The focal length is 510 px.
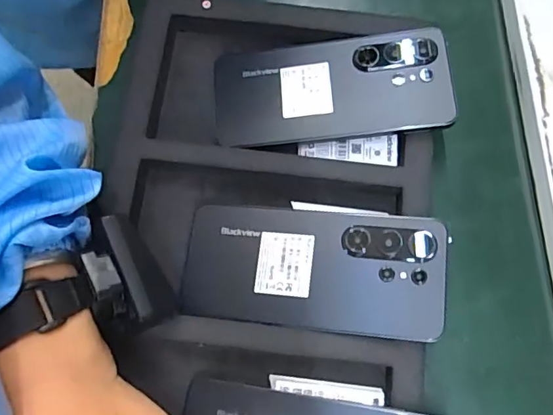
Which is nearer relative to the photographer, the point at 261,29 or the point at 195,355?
the point at 195,355

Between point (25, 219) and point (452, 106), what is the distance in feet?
0.878

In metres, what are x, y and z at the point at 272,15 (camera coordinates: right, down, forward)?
(-0.003, -0.145, 0.385)

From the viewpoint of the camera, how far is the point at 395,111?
0.349m

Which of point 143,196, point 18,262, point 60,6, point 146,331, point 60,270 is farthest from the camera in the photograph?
point 60,6

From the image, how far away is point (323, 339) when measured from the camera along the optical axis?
0.315 m

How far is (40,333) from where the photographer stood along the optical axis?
10.61 inches

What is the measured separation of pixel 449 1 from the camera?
415 millimetres

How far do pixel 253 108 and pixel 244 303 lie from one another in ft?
0.463

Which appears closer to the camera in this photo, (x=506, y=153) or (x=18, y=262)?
(x=18, y=262)

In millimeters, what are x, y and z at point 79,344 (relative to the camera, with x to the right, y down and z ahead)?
(-104, 73, 276)

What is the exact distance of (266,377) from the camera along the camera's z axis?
13.00 inches

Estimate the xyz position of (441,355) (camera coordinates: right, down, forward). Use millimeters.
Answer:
(113, 101, 342)

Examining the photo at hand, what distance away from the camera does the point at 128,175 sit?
0.356m

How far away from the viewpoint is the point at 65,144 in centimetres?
29.4

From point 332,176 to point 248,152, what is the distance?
6.0 cm

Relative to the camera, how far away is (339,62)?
36.8 centimetres

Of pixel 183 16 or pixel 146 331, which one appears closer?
pixel 146 331

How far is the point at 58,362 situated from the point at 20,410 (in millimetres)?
27

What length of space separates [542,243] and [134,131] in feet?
0.963

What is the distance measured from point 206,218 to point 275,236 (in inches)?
1.97

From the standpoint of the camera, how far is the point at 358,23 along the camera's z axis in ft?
1.231

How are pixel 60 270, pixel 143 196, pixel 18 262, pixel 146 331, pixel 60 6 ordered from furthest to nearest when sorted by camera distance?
pixel 60 6 > pixel 143 196 > pixel 146 331 > pixel 60 270 > pixel 18 262
